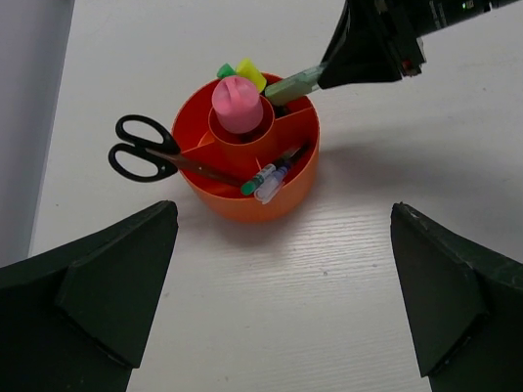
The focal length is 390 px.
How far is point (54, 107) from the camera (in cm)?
53.2
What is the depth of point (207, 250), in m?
0.427
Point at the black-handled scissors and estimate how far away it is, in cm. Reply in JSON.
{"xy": [162, 153], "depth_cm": 35.5}
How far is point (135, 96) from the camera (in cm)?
52.4
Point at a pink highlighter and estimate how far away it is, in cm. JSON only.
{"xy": [237, 104], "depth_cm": 32.2}
